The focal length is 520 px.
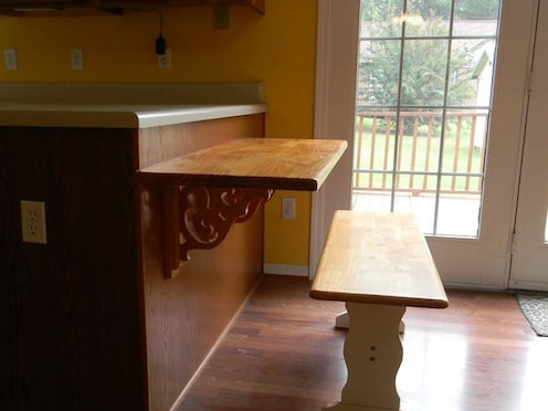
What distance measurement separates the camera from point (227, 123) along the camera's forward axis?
203cm

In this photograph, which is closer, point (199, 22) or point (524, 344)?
point (524, 344)

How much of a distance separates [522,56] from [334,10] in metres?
0.90

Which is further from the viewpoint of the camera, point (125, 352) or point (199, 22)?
point (199, 22)

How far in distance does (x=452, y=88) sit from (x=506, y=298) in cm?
106

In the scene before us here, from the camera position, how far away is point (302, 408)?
161 centimetres

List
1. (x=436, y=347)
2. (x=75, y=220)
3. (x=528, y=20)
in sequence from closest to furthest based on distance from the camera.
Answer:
(x=75, y=220), (x=436, y=347), (x=528, y=20)

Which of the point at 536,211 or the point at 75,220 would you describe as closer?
the point at 75,220

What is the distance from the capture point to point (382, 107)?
2612 millimetres

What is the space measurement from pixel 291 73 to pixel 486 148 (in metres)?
1.03

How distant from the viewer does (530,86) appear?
8.11 ft

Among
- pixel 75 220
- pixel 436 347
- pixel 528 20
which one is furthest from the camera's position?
pixel 528 20

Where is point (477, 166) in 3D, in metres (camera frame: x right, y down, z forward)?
(1.01, -0.19, 2.61)

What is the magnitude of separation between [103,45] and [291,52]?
99 cm

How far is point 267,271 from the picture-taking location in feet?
9.22

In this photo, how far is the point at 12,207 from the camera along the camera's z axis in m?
1.34

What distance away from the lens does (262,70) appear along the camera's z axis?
2619 mm

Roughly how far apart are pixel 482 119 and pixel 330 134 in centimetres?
73

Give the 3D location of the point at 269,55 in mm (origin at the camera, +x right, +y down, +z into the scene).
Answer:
(-26, -744, 2599)

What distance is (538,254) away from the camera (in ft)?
8.60

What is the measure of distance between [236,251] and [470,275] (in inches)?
49.7

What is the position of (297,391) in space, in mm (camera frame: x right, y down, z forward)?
(78, 617, 1702)

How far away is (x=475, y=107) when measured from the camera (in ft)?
8.37
